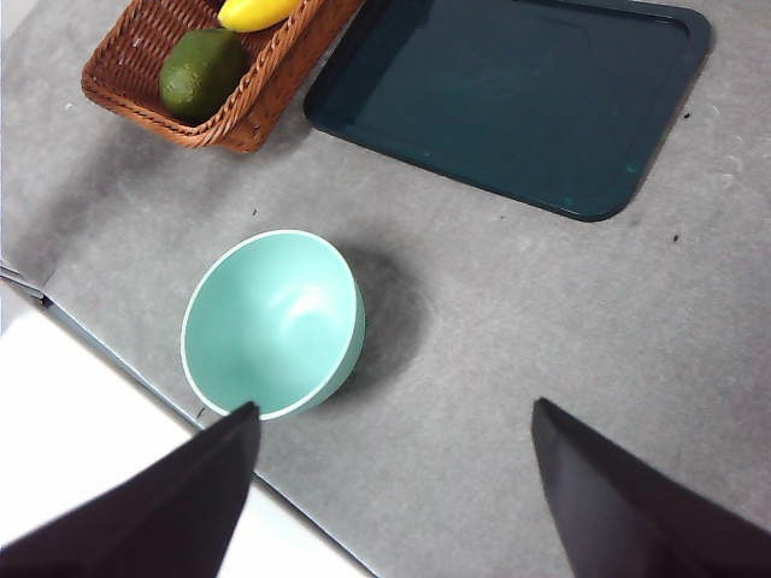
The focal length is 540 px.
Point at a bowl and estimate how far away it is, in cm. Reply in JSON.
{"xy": [275, 323], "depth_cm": 38.3}
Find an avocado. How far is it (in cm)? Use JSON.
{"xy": [201, 71], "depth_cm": 44.0}
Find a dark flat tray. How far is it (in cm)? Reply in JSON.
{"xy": [518, 98], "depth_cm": 38.3}
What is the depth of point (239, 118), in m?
0.393
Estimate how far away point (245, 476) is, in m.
0.111
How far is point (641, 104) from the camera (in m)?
0.350
